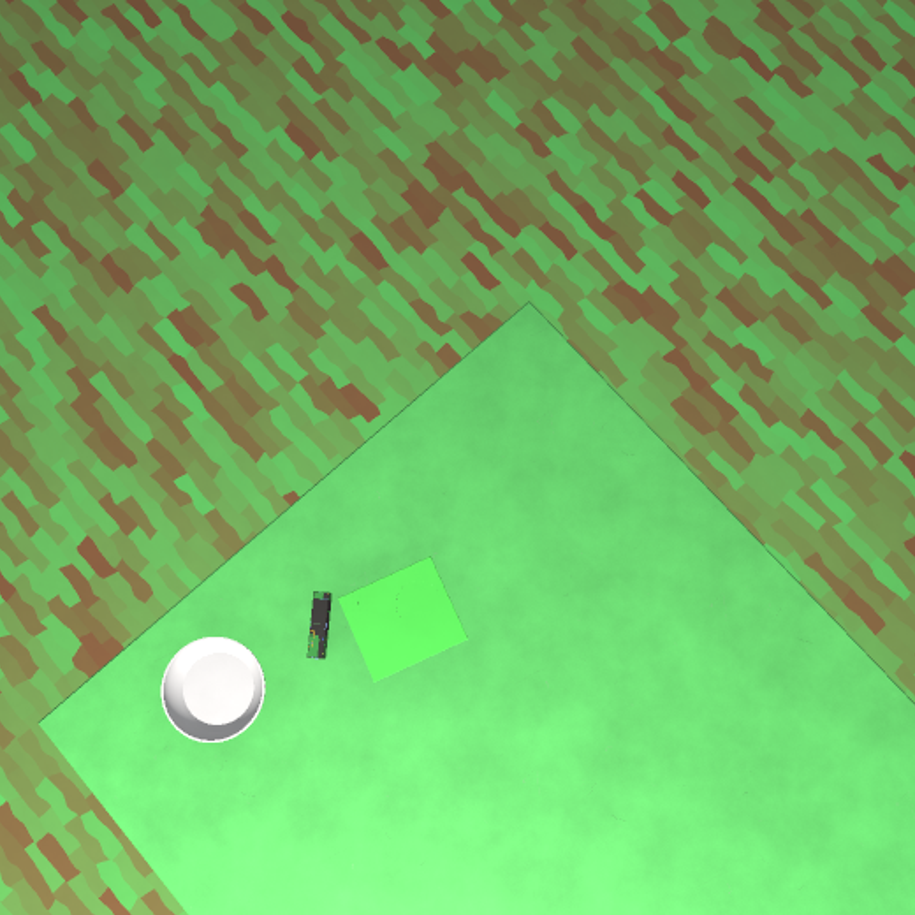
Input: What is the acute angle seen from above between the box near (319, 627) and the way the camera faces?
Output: Approx. 0 deg
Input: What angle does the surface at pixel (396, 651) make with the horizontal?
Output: Approx. 0 deg
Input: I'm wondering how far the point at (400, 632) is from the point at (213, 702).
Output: Approx. 21.9 centimeters
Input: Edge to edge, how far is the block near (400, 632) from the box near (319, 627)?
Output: Approx. 1.4 centimeters
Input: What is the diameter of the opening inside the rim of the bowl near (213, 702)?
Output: Approx. 10.3 centimeters
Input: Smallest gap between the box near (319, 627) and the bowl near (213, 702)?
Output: Approx. 4.8 centimeters
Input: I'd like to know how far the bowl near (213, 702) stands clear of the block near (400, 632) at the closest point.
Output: Approx. 10.4 centimeters
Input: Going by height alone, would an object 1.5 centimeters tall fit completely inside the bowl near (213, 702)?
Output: Yes
